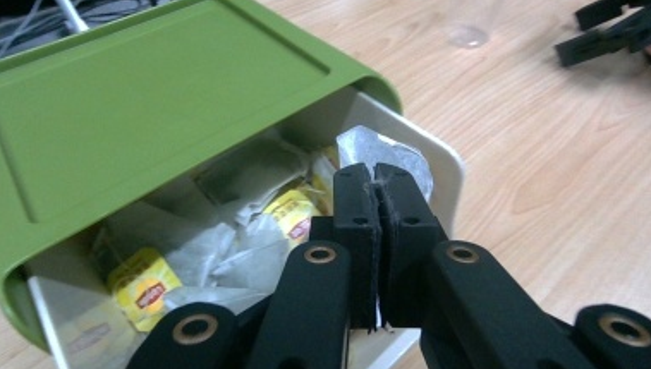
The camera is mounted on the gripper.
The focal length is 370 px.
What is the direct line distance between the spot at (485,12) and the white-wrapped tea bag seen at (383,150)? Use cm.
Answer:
30.4 cm.
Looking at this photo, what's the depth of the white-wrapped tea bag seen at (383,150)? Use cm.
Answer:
13.7 cm.
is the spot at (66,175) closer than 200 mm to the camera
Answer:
Yep.
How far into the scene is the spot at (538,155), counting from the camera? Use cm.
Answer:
29.1 cm.
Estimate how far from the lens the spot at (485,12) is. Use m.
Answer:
0.359 m.
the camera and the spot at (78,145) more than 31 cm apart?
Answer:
Nope.
